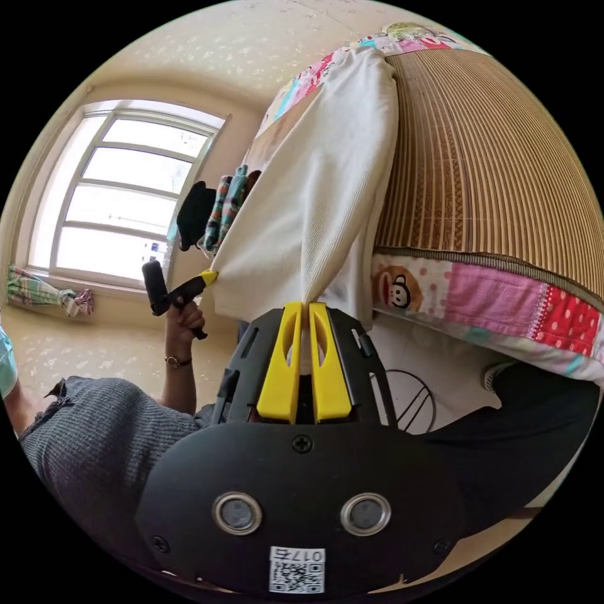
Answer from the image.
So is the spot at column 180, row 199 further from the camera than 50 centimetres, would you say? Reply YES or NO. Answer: YES
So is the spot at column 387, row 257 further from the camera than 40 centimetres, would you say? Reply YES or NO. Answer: NO
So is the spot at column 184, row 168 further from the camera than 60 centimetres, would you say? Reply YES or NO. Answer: YES
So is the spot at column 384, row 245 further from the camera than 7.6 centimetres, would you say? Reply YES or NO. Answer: YES
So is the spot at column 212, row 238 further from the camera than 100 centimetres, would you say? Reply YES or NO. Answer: NO
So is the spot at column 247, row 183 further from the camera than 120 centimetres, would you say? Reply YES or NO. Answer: NO
